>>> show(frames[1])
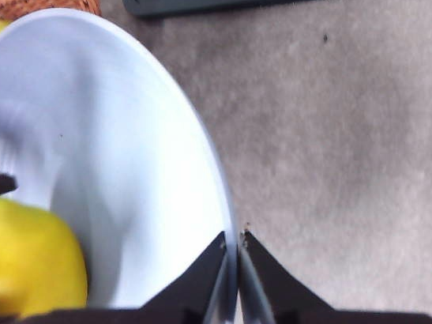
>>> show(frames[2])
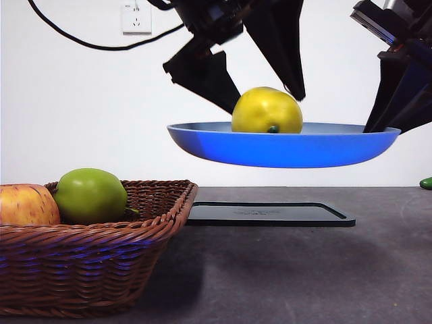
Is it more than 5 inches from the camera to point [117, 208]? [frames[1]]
Yes.

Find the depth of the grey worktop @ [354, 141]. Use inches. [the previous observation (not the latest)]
8.8

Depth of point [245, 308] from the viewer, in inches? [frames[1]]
4.4

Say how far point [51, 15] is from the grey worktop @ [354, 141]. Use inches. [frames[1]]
7.0

